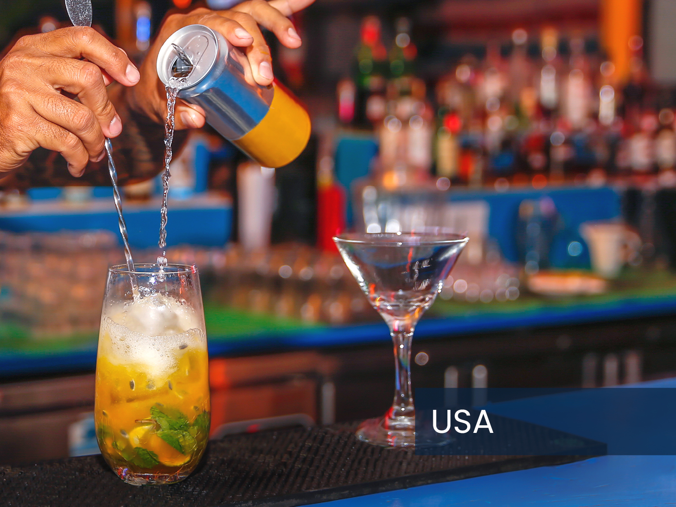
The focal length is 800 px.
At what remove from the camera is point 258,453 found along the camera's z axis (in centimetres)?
88

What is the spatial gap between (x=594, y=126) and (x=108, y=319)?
2.97 meters

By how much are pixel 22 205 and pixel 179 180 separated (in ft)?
1.64

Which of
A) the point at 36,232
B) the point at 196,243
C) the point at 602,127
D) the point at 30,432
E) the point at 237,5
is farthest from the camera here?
the point at 602,127

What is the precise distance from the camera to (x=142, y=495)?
2.44ft

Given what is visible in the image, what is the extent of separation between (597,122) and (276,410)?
2.04 m

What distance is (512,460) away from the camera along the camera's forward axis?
0.86m

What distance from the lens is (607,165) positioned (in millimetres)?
3488

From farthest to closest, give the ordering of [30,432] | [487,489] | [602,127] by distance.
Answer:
1. [602,127]
2. [30,432]
3. [487,489]

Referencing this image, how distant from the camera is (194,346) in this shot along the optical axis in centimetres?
78

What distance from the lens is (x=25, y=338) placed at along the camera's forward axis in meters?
2.03

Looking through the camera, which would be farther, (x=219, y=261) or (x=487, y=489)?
(x=219, y=261)

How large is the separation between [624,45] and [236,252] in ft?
7.89

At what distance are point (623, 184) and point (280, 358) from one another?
78.2 inches

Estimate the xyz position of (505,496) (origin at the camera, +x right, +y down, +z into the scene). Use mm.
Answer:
(165, 238, 786)

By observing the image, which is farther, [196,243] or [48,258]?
[196,243]

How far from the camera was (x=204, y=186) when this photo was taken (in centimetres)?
292

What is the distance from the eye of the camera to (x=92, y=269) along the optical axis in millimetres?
2128

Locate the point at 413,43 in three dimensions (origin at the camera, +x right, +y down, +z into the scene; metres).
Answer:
(0.32, -0.90, 3.43)

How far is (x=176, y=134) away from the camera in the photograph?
1260mm

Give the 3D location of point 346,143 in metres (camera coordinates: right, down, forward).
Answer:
(0.04, -0.44, 3.19)

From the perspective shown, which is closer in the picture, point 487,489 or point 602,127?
point 487,489

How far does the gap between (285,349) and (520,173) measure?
5.24 feet
